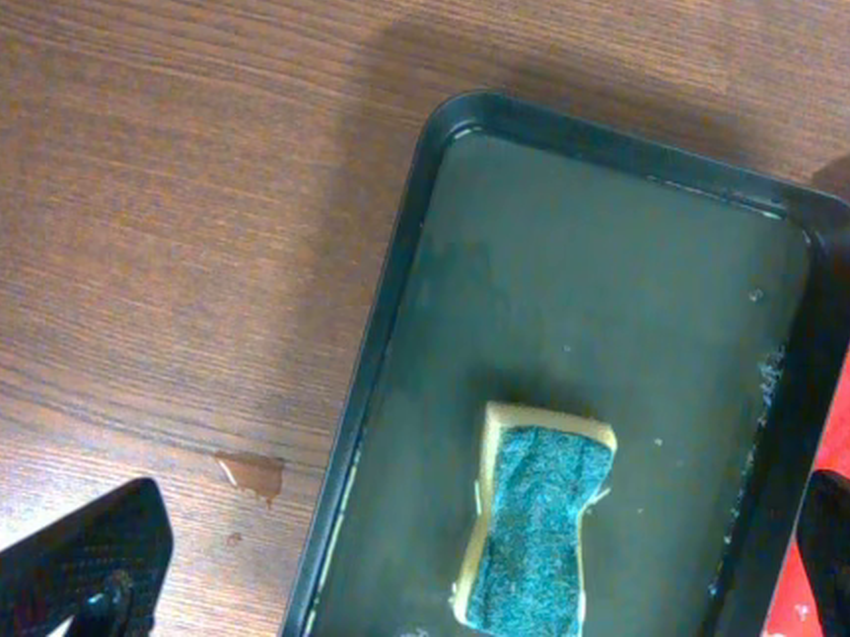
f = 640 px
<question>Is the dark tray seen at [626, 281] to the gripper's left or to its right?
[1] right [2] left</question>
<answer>[1] right</answer>
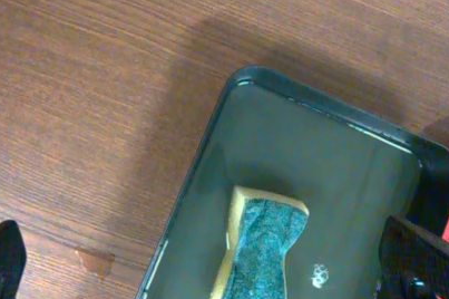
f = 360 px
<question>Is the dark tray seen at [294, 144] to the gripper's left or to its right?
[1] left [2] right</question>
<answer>[2] right</answer>
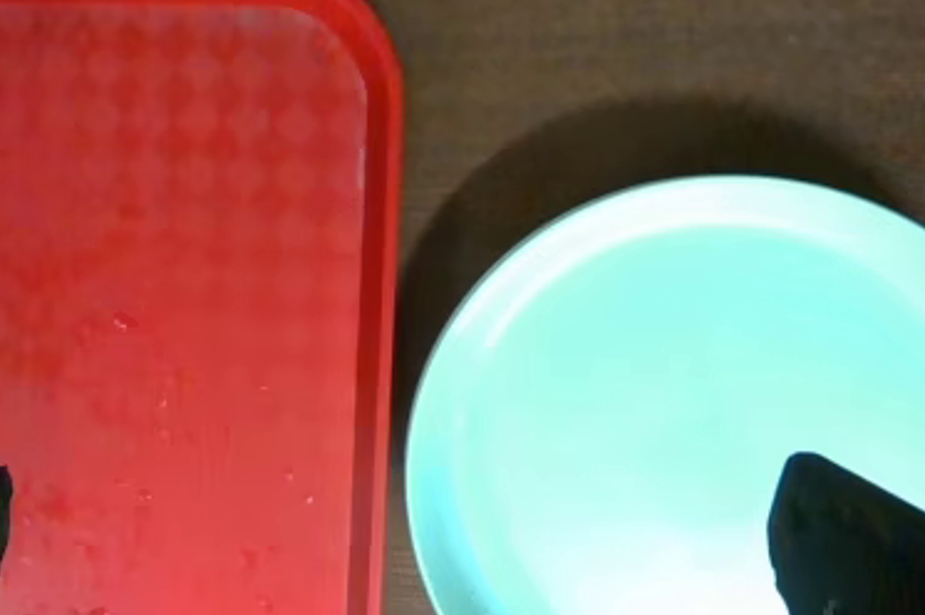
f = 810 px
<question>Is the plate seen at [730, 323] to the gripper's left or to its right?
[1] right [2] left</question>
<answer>[1] right</answer>
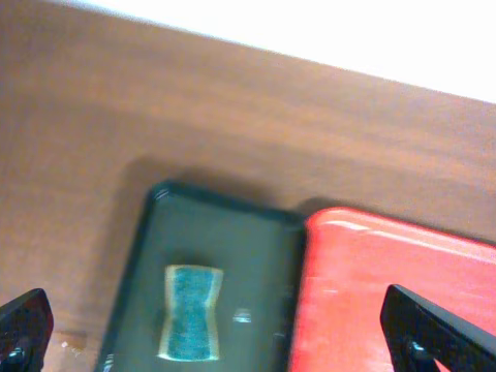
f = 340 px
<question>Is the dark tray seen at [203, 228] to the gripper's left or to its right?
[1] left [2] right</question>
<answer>[1] left</answer>
